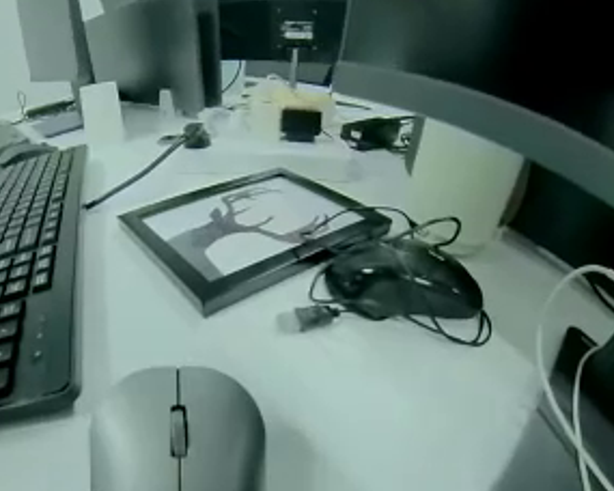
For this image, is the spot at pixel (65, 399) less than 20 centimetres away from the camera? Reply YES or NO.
YES

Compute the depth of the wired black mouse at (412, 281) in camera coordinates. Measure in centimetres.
22.4 centimetres

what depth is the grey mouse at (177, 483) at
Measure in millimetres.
65 millimetres

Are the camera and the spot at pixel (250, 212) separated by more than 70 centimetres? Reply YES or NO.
NO

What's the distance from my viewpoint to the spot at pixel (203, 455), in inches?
2.9 inches

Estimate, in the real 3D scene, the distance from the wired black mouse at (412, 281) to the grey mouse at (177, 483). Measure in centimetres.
19.2 centimetres

